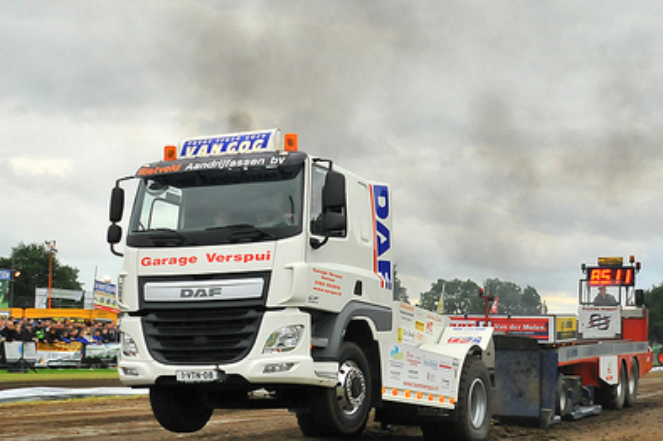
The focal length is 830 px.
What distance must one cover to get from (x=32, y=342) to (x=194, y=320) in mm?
18137

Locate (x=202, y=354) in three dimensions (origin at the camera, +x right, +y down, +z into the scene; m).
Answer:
(-1.32, 1.37, 8.42)

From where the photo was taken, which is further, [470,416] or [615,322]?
[615,322]

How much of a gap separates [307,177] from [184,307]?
1.87 metres

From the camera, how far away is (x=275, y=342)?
818cm

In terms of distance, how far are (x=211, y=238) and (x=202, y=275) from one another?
40 cm

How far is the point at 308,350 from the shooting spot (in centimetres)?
830

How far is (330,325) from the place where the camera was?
8.69 meters

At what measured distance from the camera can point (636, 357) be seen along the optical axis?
18.8 m

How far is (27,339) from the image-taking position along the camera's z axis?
24.8 metres

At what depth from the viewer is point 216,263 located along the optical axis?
27.9ft

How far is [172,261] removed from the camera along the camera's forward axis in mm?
8671

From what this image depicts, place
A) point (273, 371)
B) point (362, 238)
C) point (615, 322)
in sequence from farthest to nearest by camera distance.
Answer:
point (615, 322) > point (362, 238) > point (273, 371)

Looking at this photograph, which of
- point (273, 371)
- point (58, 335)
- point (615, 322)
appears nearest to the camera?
point (273, 371)

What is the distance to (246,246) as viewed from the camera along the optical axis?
27.8 ft

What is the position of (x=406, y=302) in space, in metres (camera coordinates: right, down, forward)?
(0.97, 1.05, 10.62)

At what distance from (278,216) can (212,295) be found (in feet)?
3.49

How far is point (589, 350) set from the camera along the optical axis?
15512 mm

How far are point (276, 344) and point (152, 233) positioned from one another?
1.92 metres

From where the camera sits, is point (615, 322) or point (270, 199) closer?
point (270, 199)

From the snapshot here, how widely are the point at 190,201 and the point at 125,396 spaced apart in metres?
10.0

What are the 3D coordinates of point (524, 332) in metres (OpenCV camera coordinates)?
(3.49, 2.03, 14.87)

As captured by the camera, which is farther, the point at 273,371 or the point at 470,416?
the point at 470,416
